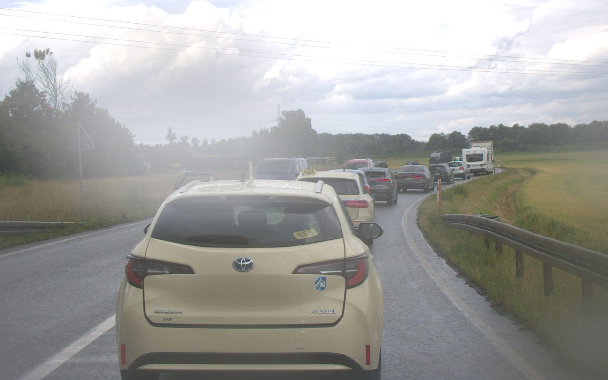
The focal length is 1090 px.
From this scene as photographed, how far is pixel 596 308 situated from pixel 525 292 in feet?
7.60

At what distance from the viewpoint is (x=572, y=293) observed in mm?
12582

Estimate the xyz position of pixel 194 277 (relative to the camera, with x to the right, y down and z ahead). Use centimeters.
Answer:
(-64, 51, 642)

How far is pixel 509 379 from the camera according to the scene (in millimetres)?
8125

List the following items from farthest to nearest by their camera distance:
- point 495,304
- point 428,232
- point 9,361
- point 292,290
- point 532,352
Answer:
point 428,232, point 495,304, point 532,352, point 9,361, point 292,290

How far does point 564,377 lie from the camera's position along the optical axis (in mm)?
8255

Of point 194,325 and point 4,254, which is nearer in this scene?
point 194,325

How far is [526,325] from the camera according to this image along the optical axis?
10766 millimetres

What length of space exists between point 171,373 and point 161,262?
0.66m

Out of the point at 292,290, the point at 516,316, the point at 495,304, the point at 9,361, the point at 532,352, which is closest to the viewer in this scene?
the point at 292,290

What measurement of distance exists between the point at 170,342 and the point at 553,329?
484cm

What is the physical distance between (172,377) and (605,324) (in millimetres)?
5307

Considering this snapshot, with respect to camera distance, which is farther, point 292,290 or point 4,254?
point 4,254

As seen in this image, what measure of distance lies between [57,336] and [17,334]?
0.41 metres

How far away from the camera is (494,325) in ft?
36.0

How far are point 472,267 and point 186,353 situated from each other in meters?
10.3

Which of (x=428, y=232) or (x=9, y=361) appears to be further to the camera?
(x=428, y=232)

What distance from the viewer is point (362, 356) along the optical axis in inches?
254

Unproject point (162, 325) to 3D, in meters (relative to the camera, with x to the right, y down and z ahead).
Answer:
(-0.83, 0.79, 6.42)

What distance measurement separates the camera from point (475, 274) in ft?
51.4

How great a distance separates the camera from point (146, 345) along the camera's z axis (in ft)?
21.0

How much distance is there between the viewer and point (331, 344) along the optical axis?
6371 millimetres

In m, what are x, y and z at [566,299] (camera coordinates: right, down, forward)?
(3.04, 1.25, 12.64)
